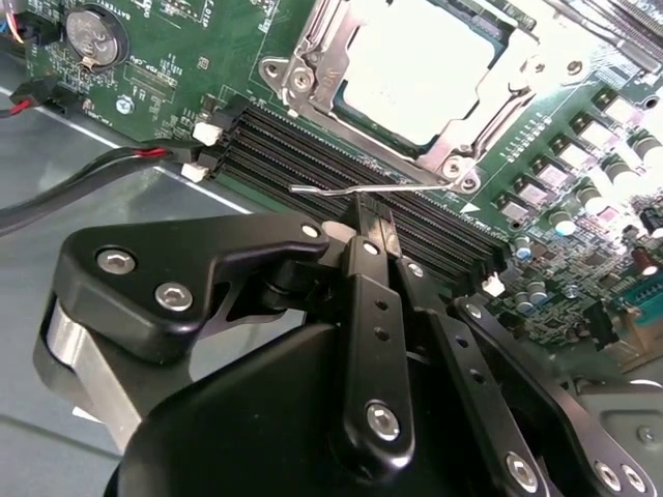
<question>Give me the range from the camera to the spot at pixel x=563, y=206. (in millimetres) Reply in plain English.</question>
<answer>From where the picture was taken, the spot at pixel x=563, y=206 is about 175 mm away.</answer>
<question>Give me the range from the camera to the spot at pixel x=574, y=302. (in millimetres) Reply in plain English.</question>
<answer>From where the picture was taken, the spot at pixel x=574, y=302 is about 210 mm away.</answer>
<question>Give me the range from the camera to the spot at pixel x=516, y=316. (in millimetres) Reply in plain English.</question>
<answer>From where the picture was taken, the spot at pixel x=516, y=316 is about 223 mm away.</answer>
<question>Give me the range from the camera to the spot at pixel x=639, y=171. (in millimetres) Reply in plain English.</question>
<answer>From where the picture was taken, the spot at pixel x=639, y=171 is about 159 mm away.</answer>
<question>Give me the range from the camera to the spot at pixel x=457, y=45. (in millimetres) Reply in plain English.</question>
<answer>From where the picture was taken, the spot at pixel x=457, y=45 is about 135 mm away.</answer>
